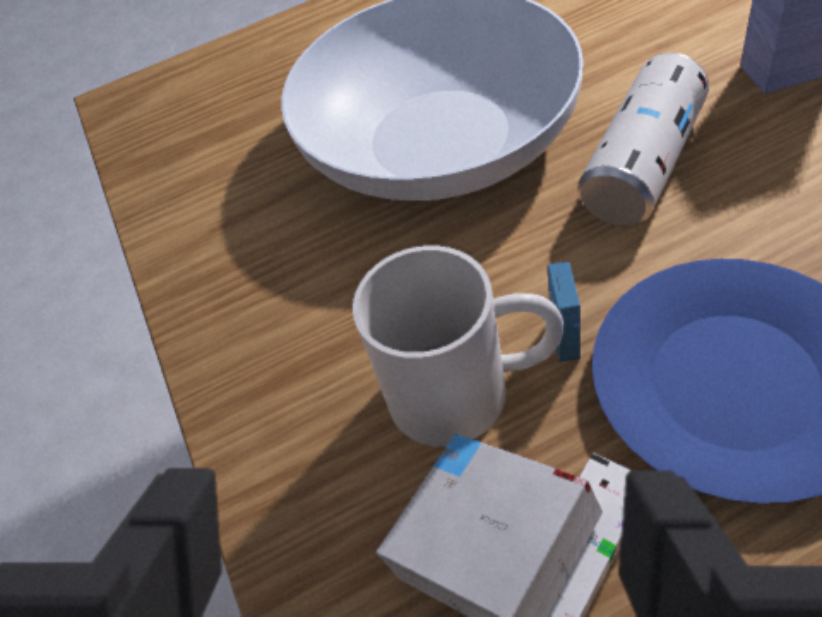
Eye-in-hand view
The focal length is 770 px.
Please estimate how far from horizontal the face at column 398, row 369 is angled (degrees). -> 90
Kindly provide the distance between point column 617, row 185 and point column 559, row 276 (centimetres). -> 10
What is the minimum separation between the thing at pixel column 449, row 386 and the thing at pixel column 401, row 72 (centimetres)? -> 9
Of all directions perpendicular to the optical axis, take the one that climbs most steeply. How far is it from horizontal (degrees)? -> 39
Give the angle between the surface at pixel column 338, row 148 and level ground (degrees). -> 31
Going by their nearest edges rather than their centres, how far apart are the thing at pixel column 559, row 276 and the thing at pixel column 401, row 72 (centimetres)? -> 9
